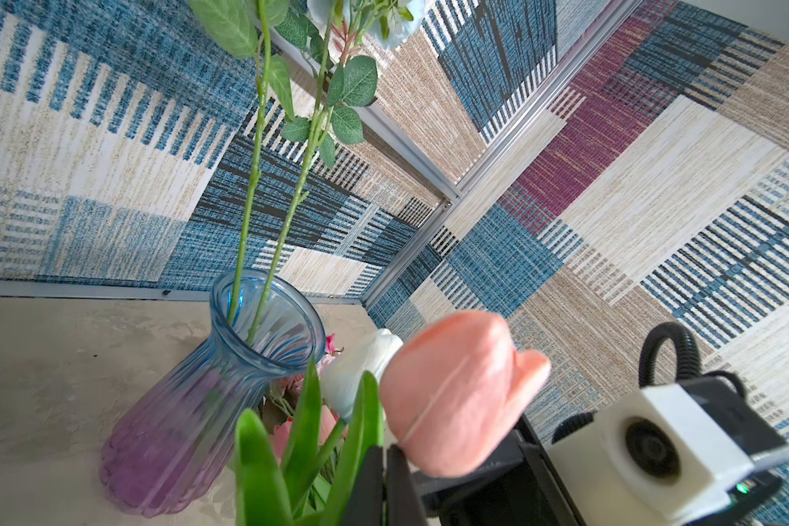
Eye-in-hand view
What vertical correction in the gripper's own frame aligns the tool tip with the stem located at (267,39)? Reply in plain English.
The up/down offset of the stem located at (267,39) from the tool axis, in the gripper's own frame, is 12.5 centimeters up.
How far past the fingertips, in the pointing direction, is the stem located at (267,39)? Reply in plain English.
The forward distance from the fingertips along the gripper's pointing direction to the stem located at (267,39) is 20.0 centimeters.
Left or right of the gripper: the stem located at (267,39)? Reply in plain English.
The side of the gripper that the stem located at (267,39) is on is the left.
